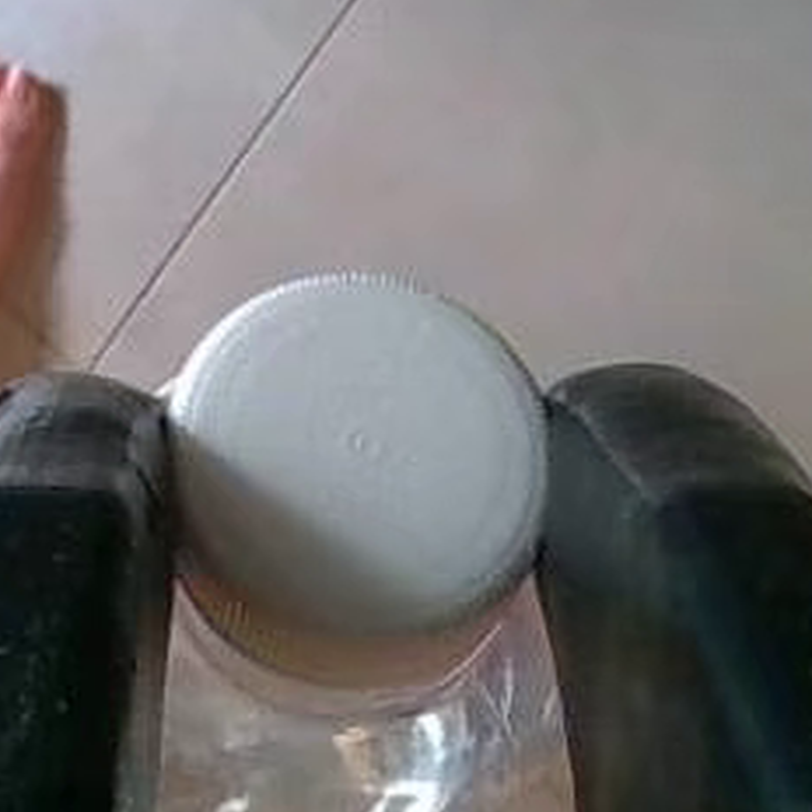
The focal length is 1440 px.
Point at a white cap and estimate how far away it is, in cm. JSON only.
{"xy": [355, 421], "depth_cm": 9.4}
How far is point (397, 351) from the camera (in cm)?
9.5
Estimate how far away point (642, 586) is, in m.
0.07
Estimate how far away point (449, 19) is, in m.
0.64
